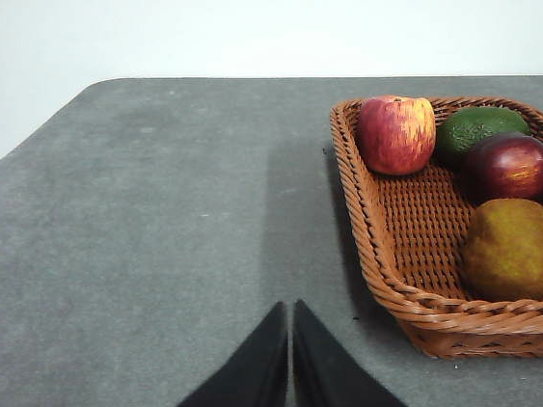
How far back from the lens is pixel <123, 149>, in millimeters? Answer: Depth: 489 mm.
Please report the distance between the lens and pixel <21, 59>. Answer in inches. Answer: Close to 27.1 in.
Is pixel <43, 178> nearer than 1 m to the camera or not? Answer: yep
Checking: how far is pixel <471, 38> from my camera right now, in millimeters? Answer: It's about 672 mm away.
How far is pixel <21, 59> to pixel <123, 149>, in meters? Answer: About 0.337 m apart.
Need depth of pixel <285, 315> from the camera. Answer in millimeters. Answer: I'd estimate 110 mm.
